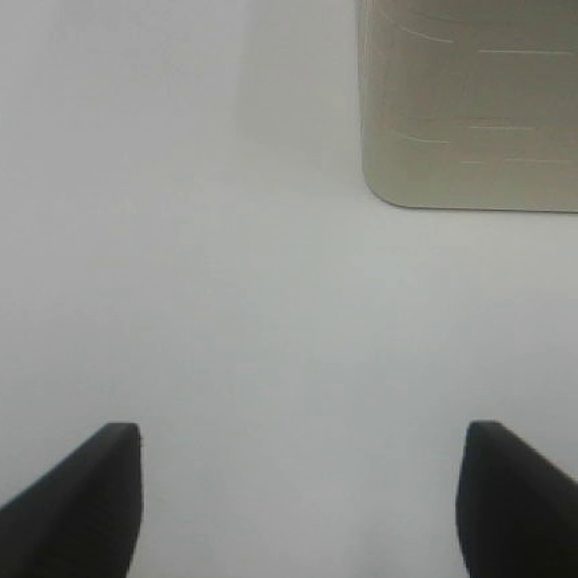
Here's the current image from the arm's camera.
Project the fingertip-to-beige bin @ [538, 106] vector onto the approach axis: how long is it in centimetres? Just the number. 24.3
I need to point straight at the beige bin. How much left/right, how much up/down in centimetres? Just the number. Positive means right and down. +12.3, -4.2
